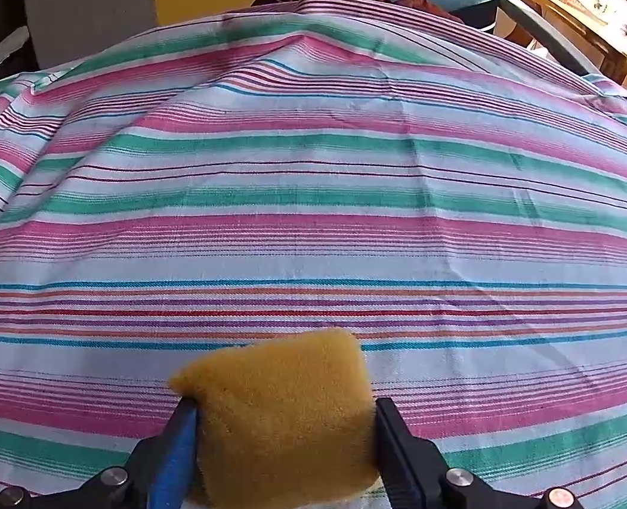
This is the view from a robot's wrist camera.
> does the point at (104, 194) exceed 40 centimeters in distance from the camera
nope
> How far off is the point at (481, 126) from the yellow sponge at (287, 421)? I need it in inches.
~9.5 inches
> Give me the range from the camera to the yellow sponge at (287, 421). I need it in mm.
Estimated at 99 millimeters.
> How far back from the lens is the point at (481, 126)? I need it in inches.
Maybe 9.5 inches.
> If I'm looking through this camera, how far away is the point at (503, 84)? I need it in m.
0.285 meters from the camera.
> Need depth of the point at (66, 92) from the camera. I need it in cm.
Around 26.3 centimeters.
